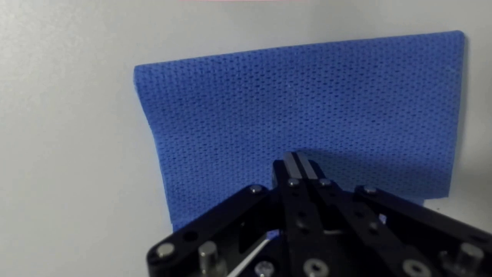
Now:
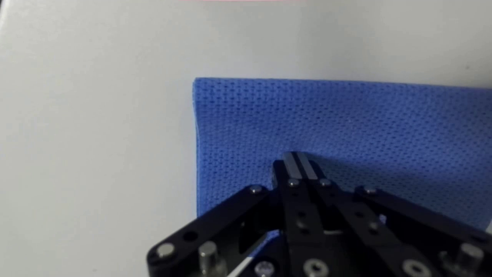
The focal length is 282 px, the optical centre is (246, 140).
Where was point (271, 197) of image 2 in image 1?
on the gripper
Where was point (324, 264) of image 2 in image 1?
on the gripper
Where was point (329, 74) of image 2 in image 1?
out of view
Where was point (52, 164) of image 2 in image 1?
out of view
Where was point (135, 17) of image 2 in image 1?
out of view
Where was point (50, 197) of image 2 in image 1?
out of view
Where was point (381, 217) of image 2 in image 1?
on the gripper
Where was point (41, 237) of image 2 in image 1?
out of view
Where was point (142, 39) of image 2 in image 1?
out of view
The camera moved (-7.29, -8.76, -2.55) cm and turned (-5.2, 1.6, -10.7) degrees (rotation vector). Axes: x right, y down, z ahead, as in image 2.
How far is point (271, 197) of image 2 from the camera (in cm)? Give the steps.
Same point in image 1: it moves with the camera, so can't triangulate
Estimated depth ≈ 12.3 cm
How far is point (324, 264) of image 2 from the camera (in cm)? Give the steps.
Same point in image 1: it moves with the camera, so can't triangulate
Estimated depth ≈ 7.4 cm
